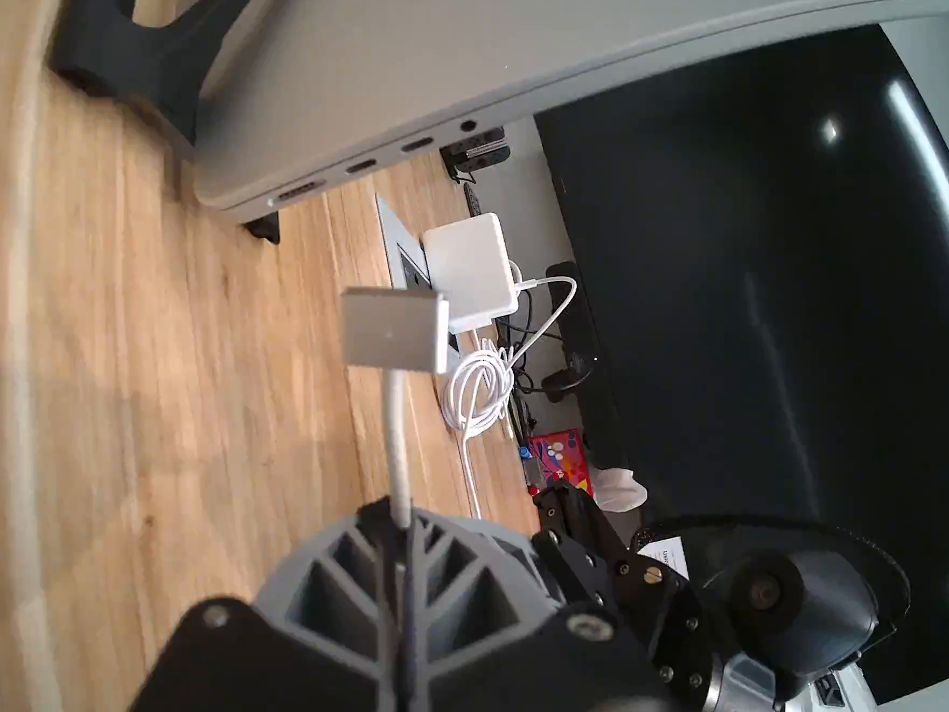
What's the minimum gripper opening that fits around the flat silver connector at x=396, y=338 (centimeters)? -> about 2.1 centimeters
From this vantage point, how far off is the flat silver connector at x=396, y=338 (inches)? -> about 4.0 inches
